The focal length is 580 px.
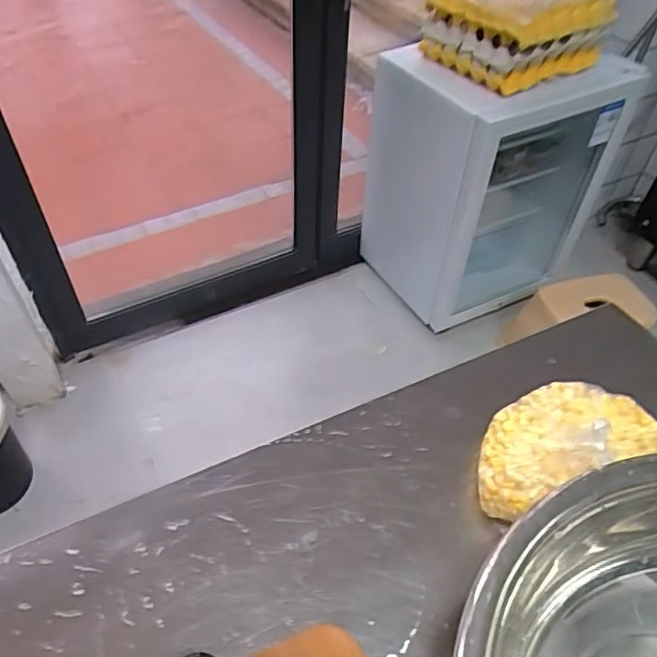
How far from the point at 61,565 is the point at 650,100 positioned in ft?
6.61

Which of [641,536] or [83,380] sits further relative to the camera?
[83,380]

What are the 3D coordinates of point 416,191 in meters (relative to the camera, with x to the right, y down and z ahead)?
(0.219, -0.350, 1.577)

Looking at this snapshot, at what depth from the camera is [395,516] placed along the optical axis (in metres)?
0.51

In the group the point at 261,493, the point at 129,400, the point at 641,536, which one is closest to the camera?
the point at 641,536

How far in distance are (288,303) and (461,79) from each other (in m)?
0.73

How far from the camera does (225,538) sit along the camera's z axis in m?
0.48

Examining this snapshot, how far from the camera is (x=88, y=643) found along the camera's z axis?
0.41 metres

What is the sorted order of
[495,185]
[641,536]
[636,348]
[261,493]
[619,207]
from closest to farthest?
[641,536] → [261,493] → [636,348] → [495,185] → [619,207]

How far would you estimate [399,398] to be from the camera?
0.59 m

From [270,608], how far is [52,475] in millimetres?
1176

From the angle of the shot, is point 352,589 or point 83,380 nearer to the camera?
point 352,589

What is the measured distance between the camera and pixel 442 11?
1.46 meters

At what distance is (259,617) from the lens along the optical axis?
0.44m

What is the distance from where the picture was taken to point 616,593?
426 millimetres

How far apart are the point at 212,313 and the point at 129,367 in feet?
1.03

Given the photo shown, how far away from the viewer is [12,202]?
1308 millimetres

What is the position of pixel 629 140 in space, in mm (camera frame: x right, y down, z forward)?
(911, -569, 1972)

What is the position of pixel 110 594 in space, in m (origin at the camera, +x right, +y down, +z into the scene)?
(-0.180, 0.220, 0.441)

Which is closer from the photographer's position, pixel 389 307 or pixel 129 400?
pixel 129 400

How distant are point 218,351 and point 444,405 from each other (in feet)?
3.42

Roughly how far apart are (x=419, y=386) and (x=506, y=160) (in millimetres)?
1171

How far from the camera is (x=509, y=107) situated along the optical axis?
1405 millimetres
